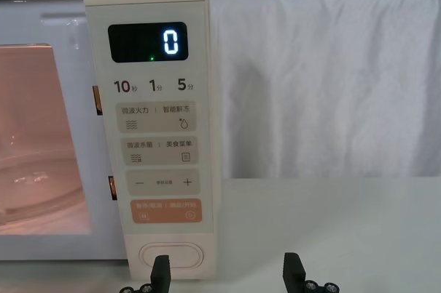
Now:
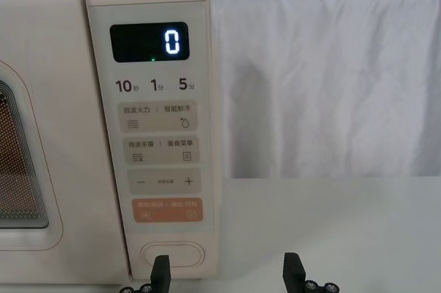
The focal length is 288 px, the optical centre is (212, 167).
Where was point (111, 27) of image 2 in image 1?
[109, 27]
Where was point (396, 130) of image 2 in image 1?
[396, 130]
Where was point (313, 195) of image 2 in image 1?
[312, 196]
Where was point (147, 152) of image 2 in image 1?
[146, 152]
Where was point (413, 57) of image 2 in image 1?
[413, 57]
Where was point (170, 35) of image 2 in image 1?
[168, 35]
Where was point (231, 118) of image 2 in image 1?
[230, 119]
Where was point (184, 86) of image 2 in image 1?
[183, 86]
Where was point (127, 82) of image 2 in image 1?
[125, 82]
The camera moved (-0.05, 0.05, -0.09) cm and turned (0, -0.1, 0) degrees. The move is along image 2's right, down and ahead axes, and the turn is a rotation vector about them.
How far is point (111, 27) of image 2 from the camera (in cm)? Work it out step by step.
Match in image 1: (109, 27)
Lens distortion: small
Without the rotation = (109, 27) rotated by (0, 0.1, 0) degrees = (110, 27)
Parallax in x = 110 - 111 = -1 px, too small to triangulate
Depth ~ 18.8 cm
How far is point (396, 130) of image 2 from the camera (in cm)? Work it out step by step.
Match in image 1: (396, 130)
Lens distortion: small
Without the rotation = (396, 130) rotated by (0, 0.1, 0) degrees = (397, 130)
Parallax in x = 397 - 396 = 1 px, too small to triangulate
Depth ~ 54.3 cm
